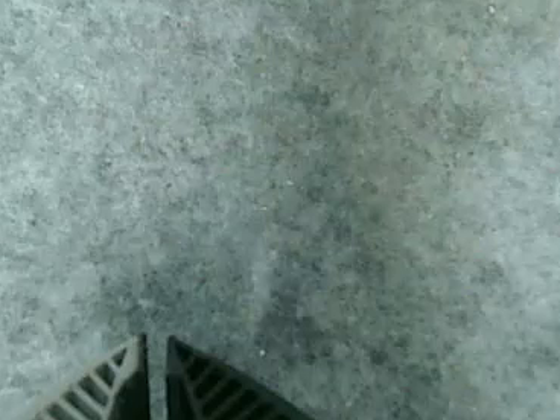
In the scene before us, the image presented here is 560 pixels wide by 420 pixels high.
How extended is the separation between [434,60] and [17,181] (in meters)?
0.113

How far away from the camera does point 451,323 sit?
18.3 centimetres

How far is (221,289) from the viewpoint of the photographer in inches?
6.95

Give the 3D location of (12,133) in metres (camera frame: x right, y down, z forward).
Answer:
(-0.069, -0.020, 0.173)

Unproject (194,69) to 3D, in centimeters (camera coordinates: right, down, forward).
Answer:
(-2.2, -3.7, 18.0)

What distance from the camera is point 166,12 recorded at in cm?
18.0

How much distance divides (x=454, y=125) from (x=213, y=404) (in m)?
0.109

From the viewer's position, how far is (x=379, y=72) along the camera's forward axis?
0.611 feet

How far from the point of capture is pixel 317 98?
18.4cm

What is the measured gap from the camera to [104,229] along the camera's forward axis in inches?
6.85

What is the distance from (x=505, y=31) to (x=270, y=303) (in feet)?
0.311

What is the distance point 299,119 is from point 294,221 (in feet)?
0.088

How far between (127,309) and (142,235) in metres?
0.019

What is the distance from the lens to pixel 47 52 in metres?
0.176

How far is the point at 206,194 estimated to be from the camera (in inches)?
7.01

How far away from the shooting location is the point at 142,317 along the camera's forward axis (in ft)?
0.568

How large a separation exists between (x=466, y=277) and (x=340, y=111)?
54mm

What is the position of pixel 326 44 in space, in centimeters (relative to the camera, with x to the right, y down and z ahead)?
(1.2, -4.3, 18.5)
